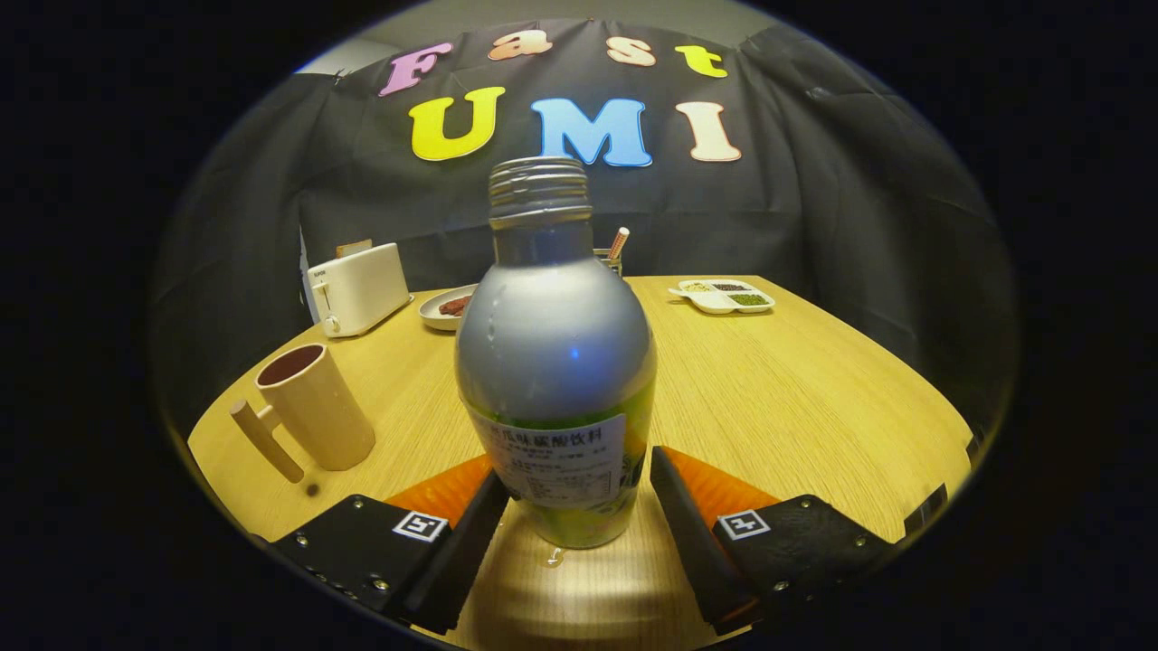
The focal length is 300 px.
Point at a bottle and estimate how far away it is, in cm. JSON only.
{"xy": [553, 342], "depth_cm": 7.1}
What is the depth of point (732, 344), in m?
0.334
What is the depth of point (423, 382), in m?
0.296
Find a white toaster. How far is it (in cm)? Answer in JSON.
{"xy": [355, 281], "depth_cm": 41.7}
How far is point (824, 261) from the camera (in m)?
0.569
